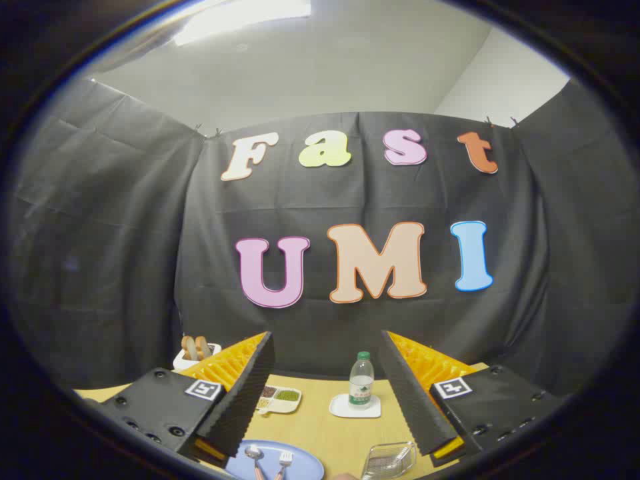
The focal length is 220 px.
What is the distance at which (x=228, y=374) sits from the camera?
7.9 centimetres

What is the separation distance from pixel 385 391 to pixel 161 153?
1.56 metres

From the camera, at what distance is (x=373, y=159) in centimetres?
85.4

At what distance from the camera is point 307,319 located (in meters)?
0.75

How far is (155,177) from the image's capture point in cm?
82.3

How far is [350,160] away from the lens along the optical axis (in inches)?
34.68

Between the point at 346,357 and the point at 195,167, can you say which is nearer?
the point at 346,357

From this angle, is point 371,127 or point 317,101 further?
point 317,101

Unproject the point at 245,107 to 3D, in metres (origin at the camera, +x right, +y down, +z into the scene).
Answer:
(-0.636, -1.259, 1.409)

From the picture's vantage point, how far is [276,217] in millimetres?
872

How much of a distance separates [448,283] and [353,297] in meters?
0.35

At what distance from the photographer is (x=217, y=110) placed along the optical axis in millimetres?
1406

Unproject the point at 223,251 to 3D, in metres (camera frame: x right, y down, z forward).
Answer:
(-0.423, 0.051, 0.885)

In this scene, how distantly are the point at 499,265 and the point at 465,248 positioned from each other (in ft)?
0.60

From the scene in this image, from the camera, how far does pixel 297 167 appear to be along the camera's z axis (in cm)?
92.3

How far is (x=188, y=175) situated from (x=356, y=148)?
2.999 ft

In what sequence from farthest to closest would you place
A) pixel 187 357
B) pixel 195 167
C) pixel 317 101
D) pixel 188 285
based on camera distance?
pixel 317 101, pixel 195 167, pixel 188 285, pixel 187 357
